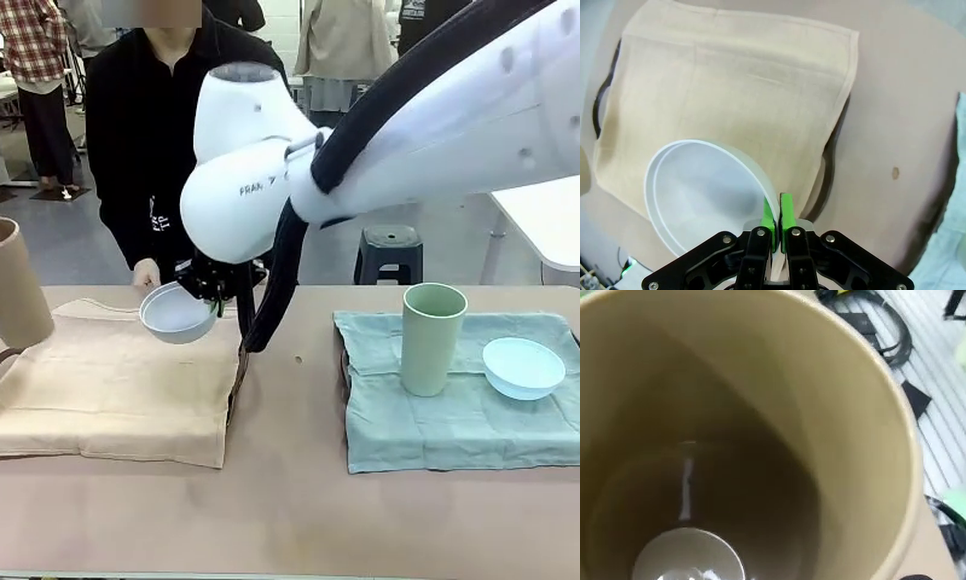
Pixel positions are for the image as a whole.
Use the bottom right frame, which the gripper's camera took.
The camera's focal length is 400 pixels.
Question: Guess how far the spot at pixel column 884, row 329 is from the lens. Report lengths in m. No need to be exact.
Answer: Approx. 0.76 m.

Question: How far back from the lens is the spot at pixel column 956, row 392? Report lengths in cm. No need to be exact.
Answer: Approx. 70 cm.

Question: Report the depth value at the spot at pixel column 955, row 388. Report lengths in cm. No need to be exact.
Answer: Approx. 70 cm.

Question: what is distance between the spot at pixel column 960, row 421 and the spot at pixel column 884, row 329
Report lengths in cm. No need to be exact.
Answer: Approx. 24 cm.

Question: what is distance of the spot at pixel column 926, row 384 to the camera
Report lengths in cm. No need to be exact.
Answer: Approx. 70 cm.

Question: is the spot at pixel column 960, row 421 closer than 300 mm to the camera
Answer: No.

